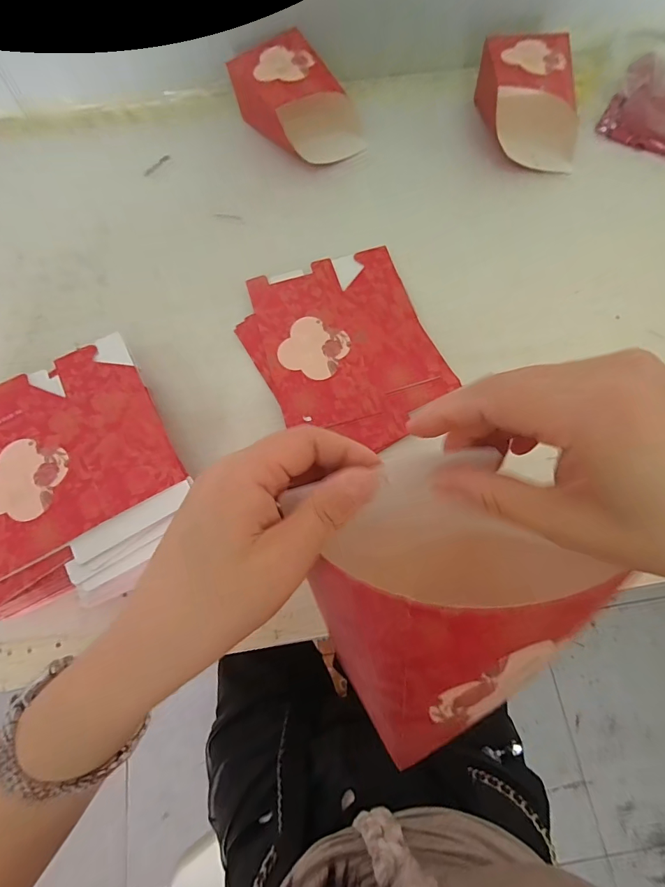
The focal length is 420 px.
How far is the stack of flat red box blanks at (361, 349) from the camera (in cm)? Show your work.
Opposite edges: (300, 272), (394, 444)
Physical size ≈ 20.3 cm
Size in the image = √((394 − 300)² + (444 − 272)²) = 196 px
Distance = focal length × physical size ÷ size in the image = 420 × 20.3 ÷ 196 = 43.5 cm
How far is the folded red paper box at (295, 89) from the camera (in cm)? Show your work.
Opposite edges: (256, 46), (336, 164)
Physical size ≈ 17.6 cm
Size in the image = √((336 − 256)² + (164 − 46)²) = 143 px
Distance = focal length × physical size ÷ size in the image = 420 × 17.6 ÷ 143 = 51.7 cm
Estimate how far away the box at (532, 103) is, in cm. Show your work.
Opposite edges: (537, 34), (536, 171)
Physical size ≈ 16.9 cm
Size in the image = √((537 − 536)² + (171 − 34)²) = 137 px
Distance = focal length × physical size ÷ size in the image = 420 × 16.9 ÷ 137 = 51.8 cm
